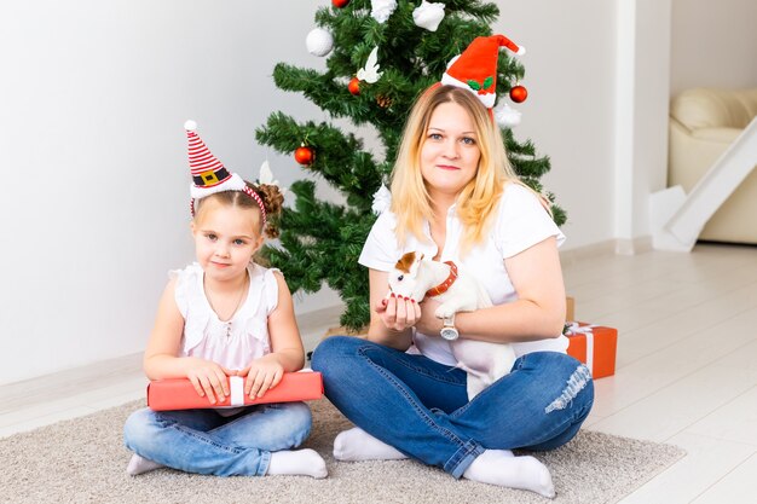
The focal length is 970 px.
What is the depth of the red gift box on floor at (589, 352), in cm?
243.2
